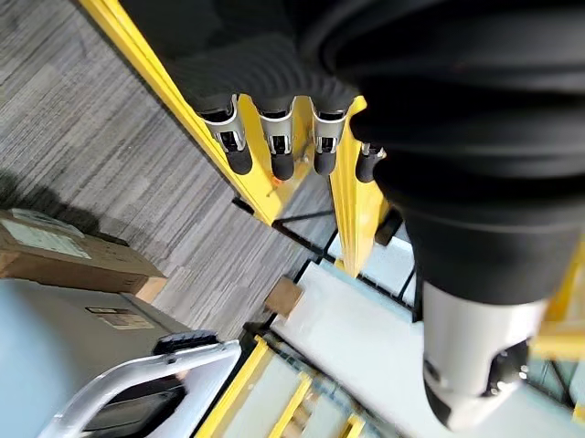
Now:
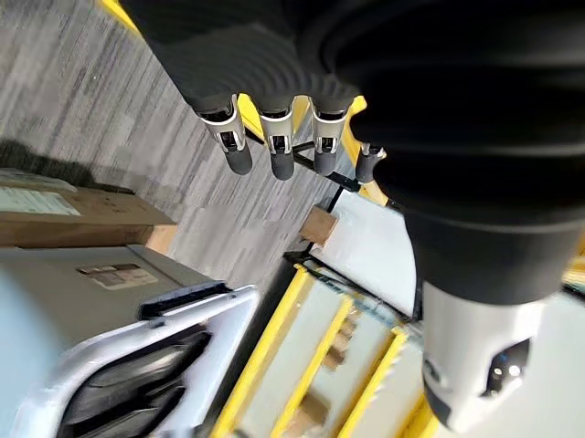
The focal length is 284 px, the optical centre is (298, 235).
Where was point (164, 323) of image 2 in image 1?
[174, 360]
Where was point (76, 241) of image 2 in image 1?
[82, 282]
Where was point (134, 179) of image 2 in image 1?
[133, 232]
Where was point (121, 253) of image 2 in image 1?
[117, 299]
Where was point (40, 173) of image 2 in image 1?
[56, 218]
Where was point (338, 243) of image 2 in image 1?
[302, 316]
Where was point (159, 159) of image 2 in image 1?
[160, 217]
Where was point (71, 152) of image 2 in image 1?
[89, 203]
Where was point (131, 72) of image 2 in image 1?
[159, 148]
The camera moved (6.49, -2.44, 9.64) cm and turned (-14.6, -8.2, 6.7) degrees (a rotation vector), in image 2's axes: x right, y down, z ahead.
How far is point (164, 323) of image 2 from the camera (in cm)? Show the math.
In image 1: (174, 360)
Lens distortion: small
Corrected for the turn = (174, 360) rotated by (14.6, 8.2, -6.7) degrees = (237, 287)
Disparity in x = 237 - 164 = 73 px
Pixels from centre = 237 - 298 = -61 px
Depth = (focal length * move right - pixels from centre * move ahead) / disparity = (284 * 6.49 - (-61) * 9.64) / 73 = (1843.16 - (-588.04)) / 73 = 2431.2 / 73 = 33.3 cm
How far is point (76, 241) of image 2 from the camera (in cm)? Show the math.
In image 1: (82, 282)
Lens distortion: small
Corrected for the turn = (82, 282) rotated by (14.6, 8.2, -6.7) degrees = (145, 228)
Disparity in x = 145 - 76 = 69 px
Pixels from centre = 145 - 298 = -153 px
Depth = (focal length * move right - pixels from centre * move ahead) / disparity = (284 * 6.49 - (-153) * 9.64) / 69 = (1843.16 - (-1474.92)) / 69 = 3318.08 / 69 = 48.1 cm
